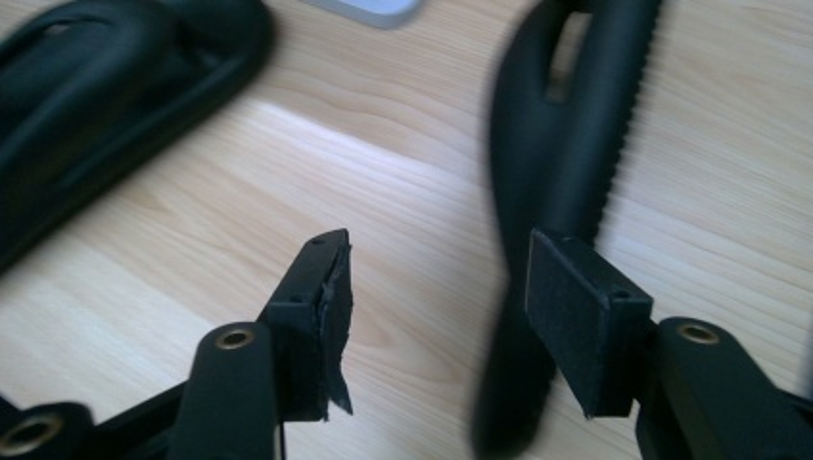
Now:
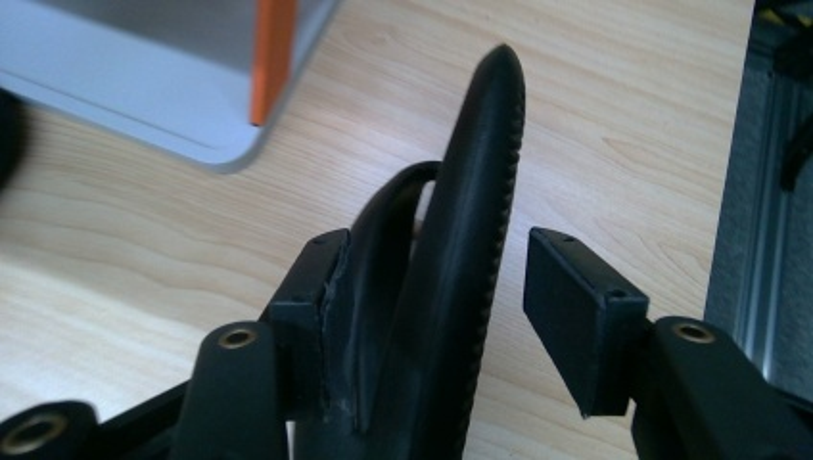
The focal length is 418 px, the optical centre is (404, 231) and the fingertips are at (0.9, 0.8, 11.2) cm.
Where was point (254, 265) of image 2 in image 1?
[412, 97]
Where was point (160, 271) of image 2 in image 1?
[335, 98]
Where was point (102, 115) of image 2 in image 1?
out of view
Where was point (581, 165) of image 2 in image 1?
[722, 30]
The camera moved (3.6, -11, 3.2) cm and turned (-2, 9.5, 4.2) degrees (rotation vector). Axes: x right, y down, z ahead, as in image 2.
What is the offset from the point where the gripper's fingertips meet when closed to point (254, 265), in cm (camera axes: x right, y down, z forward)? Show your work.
Match in image 1: (412, 97)
Lens distortion: small
Corrected for the turn = (412, 97) rotated by (2, -9.5, -4.2) degrees = (331, 81)
Disparity in y = 81 − 265 = -184 px
Pixels from centre = 81 − 231 = -150 px
Depth = (focal length × move down − pixels from centre × move ahead) ÷ disparity = (418 × (-11) − (-150) × 3.2) ÷ (-184) = (-4598 − (-480)) ÷ (-184) = -4118 ÷ (-184) = 22.4 cm
Right of the camera = (x − centre x) × depth ÷ focal length = (254 − 404) × 22.4 ÷ 418 = -8.0 cm
Down from the camera = (y − centre y) × depth ÷ focal length = (265 − 231) × 22.4 ÷ 418 = 1.8 cm
Offset = (right, down, depth) − fingertips = (-8.0, 1.8, 22.4) − (0.9, 0.8, 11.2) = (-8.9, 1.0, 11.2) cm
If I closed now, would that point be between the fingertips? no
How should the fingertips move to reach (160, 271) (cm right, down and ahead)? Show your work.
Match in image 1: (335, 98)
Lens distortion: small
Corrected for the turn = (335, 98) rotated by (2, -9.5, -4.2) degrees = (249, 84)
Disparity in y = 84 − 271 = -187 px
Pixels from centre = 84 − 231 = -147 px
Depth = (focal length × move down − pixels from centre × move ahead) ÷ disparity = (418 × (-11) − (-147) × 3.2) ÷ (-187) = (-4598 − (-470.4)) ÷ (-187) = -4127.6 ÷ (-187) = 22.1 cm
Right of the camera ≈ -13.1 cm
Down from the camera ≈ 2.1 cm
Offset = (right, down, depth) − fingertips = (-13.1, 2.1, 22.1) − (0.9, 0.8, 11.2) = (-14.0, 1.3, 10.9) cm
If I closed now, would that point be between the fingertips? no
